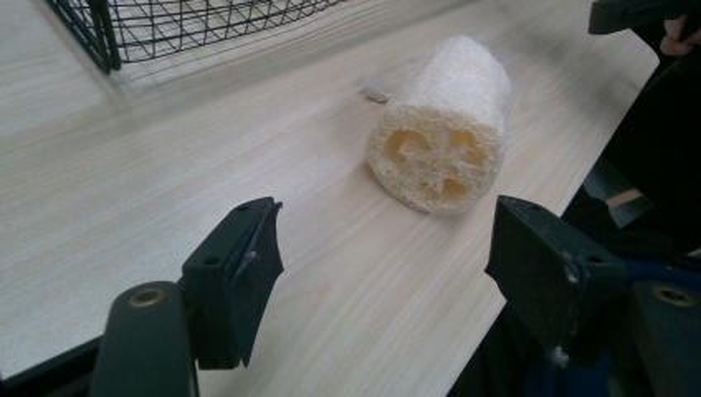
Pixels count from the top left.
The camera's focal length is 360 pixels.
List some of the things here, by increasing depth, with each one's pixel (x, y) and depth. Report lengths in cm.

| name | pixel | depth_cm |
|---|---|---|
| black wire basket | [113, 33] | 15.1 |
| beige loofah sponge | [437, 144] | 16.1 |

